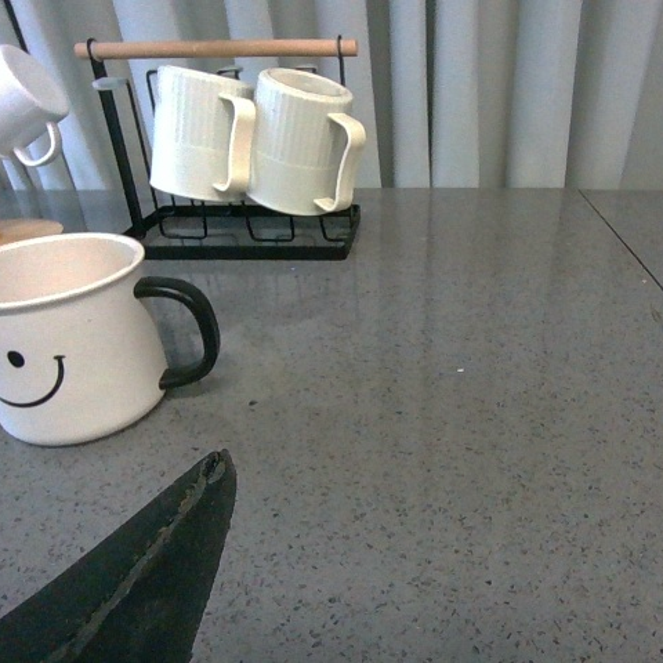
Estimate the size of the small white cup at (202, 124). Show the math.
True size ≈ 9.7 cm
Edges: (196, 198), (207, 73)
Size in the image = √((207 - 196)² + (198 - 73)²) = 125 px
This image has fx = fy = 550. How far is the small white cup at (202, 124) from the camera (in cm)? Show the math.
Distance = focal length × true size / size in the image = 550 × 9.7 / 125 = 42.7 cm
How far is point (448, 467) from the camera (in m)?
0.270
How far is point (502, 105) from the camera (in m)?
0.692
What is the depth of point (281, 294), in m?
0.443
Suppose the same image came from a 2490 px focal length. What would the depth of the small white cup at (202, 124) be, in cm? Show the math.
Distance = focal length × true size / size in the image = 2490 × 9.7 / 125 = 193.2 cm
